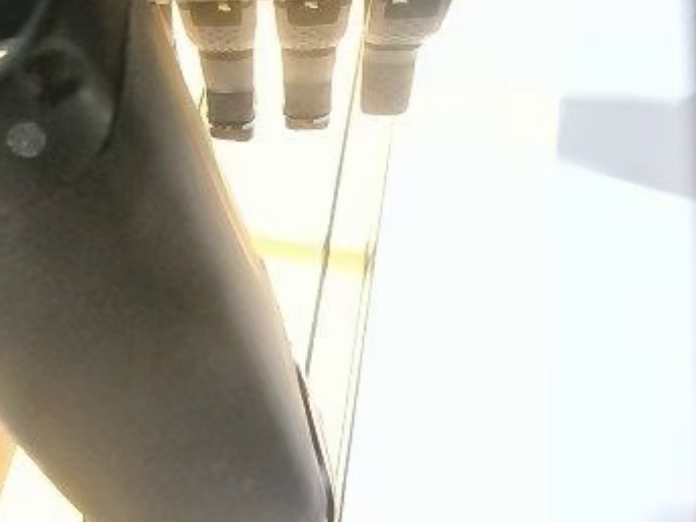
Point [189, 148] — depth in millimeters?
Maybe 60 mm.
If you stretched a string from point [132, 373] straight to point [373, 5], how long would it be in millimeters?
I get 90 mm.
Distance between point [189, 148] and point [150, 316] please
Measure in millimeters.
The distance is about 18 mm.
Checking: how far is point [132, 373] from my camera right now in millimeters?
Close to 63 mm.
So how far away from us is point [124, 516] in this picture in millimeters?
Around 79 mm.
